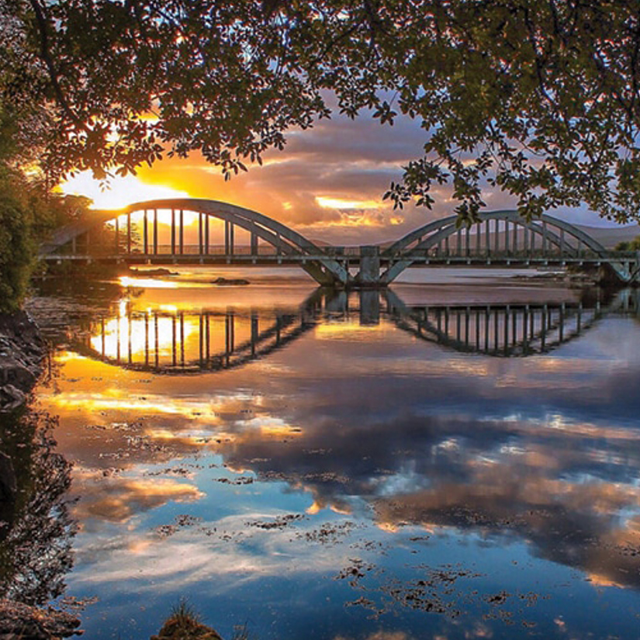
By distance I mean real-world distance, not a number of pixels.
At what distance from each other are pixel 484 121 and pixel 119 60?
512 centimetres

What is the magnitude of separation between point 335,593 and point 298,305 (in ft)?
183

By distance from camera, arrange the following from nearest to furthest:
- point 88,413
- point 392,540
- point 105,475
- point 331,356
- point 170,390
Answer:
point 392,540 < point 105,475 < point 88,413 < point 170,390 < point 331,356

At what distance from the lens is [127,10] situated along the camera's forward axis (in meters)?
9.24

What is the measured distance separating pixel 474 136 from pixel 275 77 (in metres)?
3.93

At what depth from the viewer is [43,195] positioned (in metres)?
13.2

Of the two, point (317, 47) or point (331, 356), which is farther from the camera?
point (331, 356)

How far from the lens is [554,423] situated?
693 inches

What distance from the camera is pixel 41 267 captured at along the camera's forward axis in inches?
1832

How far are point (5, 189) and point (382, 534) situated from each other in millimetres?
20699

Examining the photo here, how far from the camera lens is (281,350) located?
107 feet

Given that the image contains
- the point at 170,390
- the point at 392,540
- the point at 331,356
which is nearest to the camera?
the point at 392,540

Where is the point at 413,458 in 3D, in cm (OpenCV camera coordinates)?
(173, 258, 1392)

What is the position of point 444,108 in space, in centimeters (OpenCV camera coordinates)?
(137, -234, 825)

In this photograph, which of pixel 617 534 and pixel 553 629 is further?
pixel 617 534

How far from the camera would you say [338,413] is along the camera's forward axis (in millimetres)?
18556

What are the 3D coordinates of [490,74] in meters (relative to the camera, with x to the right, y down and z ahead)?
(1.60, -2.30, 7.00)

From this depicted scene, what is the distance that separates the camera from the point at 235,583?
8315 millimetres

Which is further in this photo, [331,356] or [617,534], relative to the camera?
[331,356]

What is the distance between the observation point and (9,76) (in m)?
11.2

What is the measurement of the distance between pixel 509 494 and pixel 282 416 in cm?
726

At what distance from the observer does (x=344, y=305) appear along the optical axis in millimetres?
63704

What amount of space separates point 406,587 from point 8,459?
6.20m
